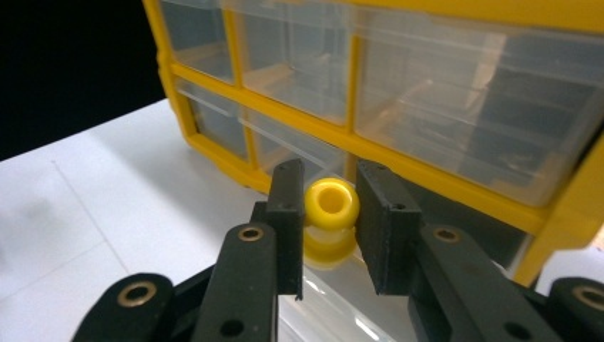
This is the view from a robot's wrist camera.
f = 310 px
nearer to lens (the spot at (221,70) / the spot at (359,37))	spot at (359,37)
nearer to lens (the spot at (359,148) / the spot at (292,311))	spot at (359,148)
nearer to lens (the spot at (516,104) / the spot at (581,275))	spot at (516,104)
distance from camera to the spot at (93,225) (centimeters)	32.3
